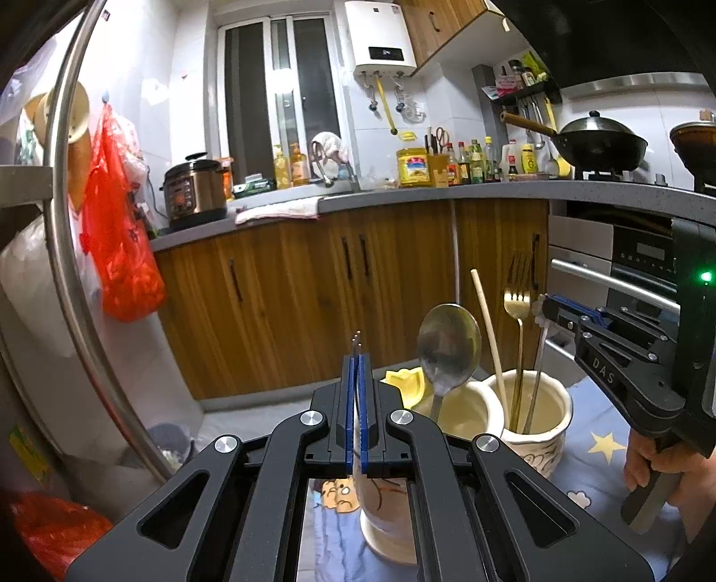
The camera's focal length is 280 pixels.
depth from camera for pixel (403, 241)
98.3 centimetres
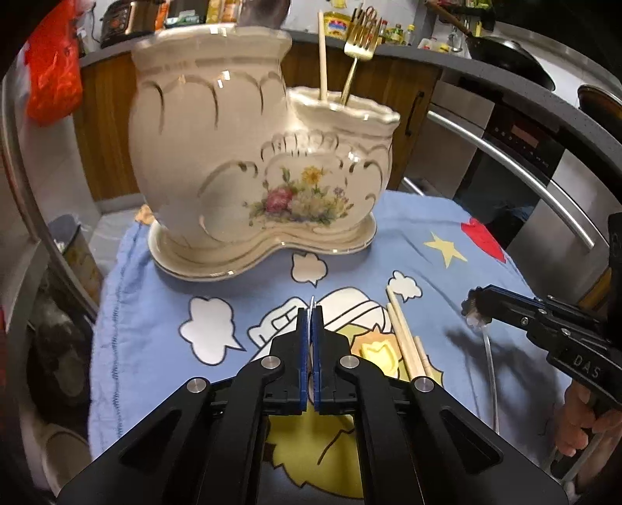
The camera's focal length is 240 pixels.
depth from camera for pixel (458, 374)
13.6 centimetres
